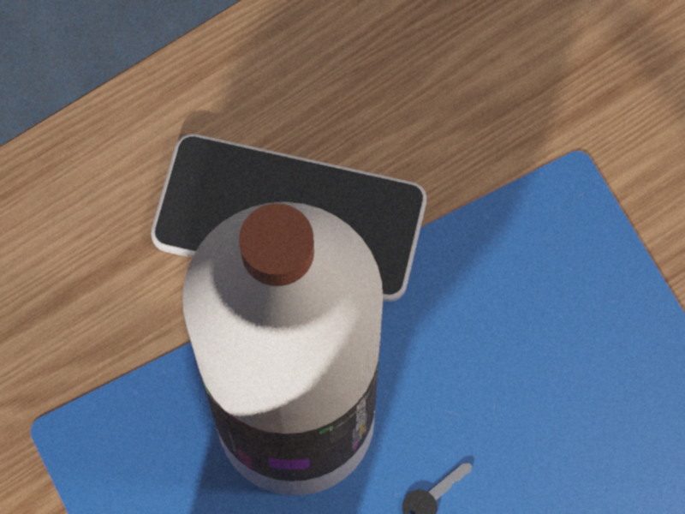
### What depth does the camera see the bottle at <287, 343> at? In cm, please.
77.2 centimeters.

### How far into the scene is point <448, 8>, counting from the camera? In cm, please.
110.8 centimeters.

### what depth is point <303, 184> at
In cm, please.
106.3 centimeters.

### As seen in the photo, which lies farther from the camera: point <231, 261> or point <110, 386>?
Point <110, 386>.

### Check whether the distance from the camera to point <348, 184> exceeds 63 centimeters. True or false?
True.

### What's the camera depth reading for point <133, 15>? In cm, please.
202.8 centimeters.

### How far off is point <684, 466> from whoever took this picture? In cm, please.
101.9 centimeters.

